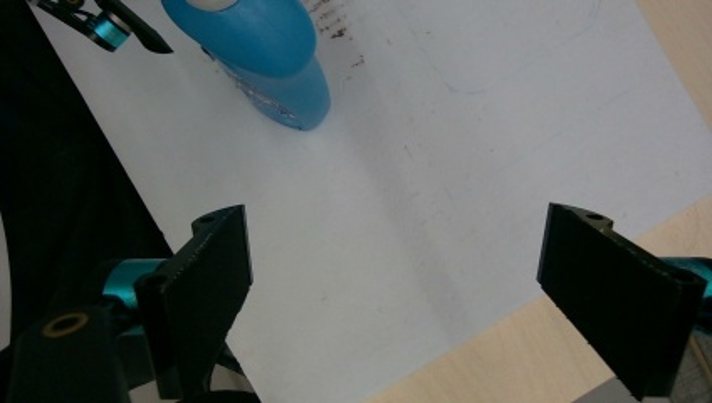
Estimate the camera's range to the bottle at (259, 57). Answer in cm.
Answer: 19.3 cm, roughly.
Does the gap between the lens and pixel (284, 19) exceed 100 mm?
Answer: Yes
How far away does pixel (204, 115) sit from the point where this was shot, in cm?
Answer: Close to 34.2 cm.
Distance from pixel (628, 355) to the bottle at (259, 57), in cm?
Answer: I'd say 19.2 cm.
